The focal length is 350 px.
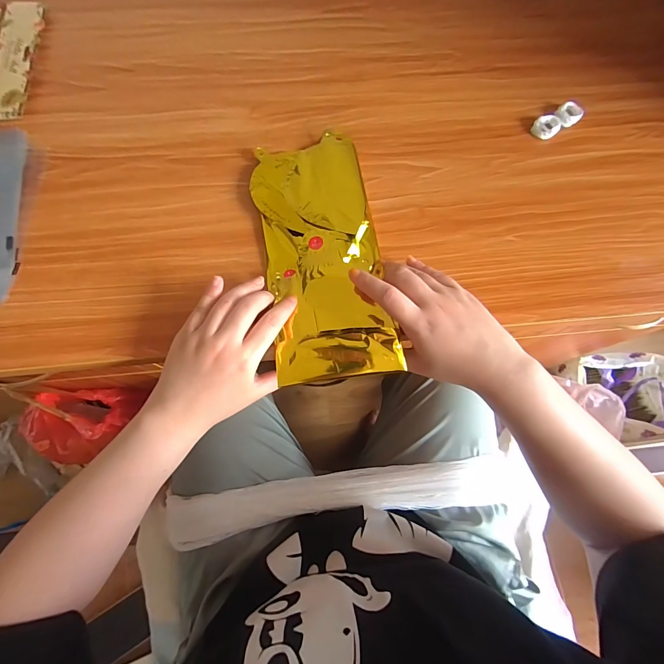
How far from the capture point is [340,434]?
1.099 meters

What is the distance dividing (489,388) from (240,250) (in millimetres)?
281

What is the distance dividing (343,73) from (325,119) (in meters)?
0.078

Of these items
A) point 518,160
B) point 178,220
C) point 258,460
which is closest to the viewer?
point 178,220

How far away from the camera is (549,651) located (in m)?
0.235

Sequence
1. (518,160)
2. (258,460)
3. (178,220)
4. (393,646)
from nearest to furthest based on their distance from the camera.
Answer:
(393,646), (178,220), (518,160), (258,460)

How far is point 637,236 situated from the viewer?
388 mm

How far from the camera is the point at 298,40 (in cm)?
45.9

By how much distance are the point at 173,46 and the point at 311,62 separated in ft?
0.586

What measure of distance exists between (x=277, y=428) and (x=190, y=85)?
1.570 feet

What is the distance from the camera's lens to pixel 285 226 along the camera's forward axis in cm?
37.2

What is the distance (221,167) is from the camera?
403 millimetres

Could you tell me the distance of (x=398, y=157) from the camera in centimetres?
40.8

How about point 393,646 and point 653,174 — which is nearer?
point 393,646

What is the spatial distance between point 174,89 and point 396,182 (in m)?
0.300

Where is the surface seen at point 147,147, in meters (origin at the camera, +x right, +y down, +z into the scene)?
(-0.219, -0.220, 0.411)

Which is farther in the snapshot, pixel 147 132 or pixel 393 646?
pixel 147 132

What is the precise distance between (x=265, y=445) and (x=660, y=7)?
2.743 feet

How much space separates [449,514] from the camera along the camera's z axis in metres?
0.461

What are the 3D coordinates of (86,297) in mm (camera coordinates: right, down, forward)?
(-244, -34, 343)

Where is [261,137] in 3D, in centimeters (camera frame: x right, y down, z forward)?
(-8.5, -23.5, 41.7)

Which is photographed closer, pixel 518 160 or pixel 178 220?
pixel 178 220

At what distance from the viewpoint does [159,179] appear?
39.3 cm
